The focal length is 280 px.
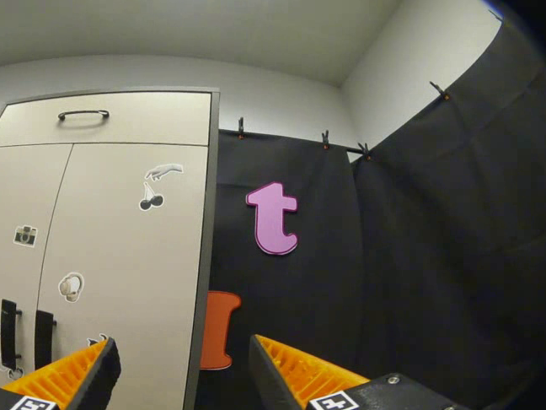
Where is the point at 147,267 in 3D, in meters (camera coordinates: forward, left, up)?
(0.376, 0.190, -0.112)

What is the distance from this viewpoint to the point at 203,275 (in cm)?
39.7

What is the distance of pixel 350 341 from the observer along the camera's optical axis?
35.14 inches

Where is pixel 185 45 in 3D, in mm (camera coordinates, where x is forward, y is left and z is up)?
(1836, 594, 1543)

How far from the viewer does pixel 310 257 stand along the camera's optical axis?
39.45 inches

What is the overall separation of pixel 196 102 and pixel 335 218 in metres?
0.77

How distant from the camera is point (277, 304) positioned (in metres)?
0.90

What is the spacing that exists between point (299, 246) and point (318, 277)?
0.499ft

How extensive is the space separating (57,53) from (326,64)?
7.925 ft

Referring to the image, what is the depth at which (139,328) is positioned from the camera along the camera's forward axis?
1.101 ft

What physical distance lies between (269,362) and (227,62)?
2485mm

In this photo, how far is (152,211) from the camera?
412 millimetres

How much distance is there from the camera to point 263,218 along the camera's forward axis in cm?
102.1

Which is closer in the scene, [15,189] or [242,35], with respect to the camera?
[15,189]

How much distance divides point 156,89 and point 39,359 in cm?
66.7

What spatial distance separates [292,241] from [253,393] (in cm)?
65.7

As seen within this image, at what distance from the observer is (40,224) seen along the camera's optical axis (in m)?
0.34

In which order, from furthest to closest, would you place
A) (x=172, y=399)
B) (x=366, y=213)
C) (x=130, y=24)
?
(x=130, y=24)
(x=366, y=213)
(x=172, y=399)

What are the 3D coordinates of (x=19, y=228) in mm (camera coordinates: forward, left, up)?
(316, 433, -44)

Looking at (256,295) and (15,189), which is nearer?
(15,189)

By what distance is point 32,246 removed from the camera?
0.32 m

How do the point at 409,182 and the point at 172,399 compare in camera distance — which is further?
the point at 409,182

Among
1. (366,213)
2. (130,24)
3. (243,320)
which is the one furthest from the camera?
(130,24)
